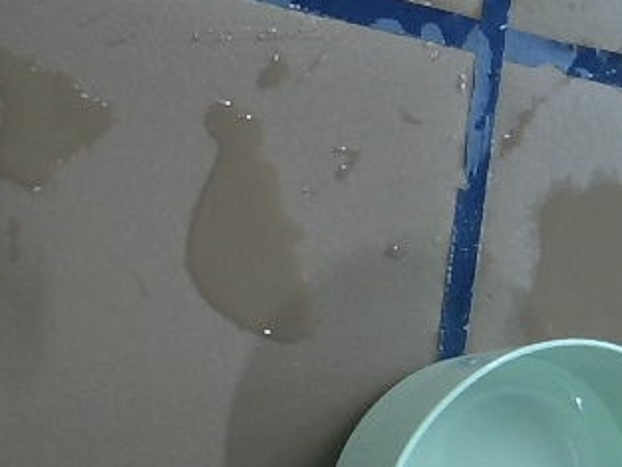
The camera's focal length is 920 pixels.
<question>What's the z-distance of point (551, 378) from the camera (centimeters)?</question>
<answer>28.0</answer>
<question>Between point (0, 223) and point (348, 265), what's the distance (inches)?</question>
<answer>4.0</answer>
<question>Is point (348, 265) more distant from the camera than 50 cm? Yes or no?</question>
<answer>No.</answer>
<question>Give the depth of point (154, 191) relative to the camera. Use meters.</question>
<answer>0.245</answer>
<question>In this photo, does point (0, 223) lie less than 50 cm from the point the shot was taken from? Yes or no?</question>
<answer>Yes.</answer>
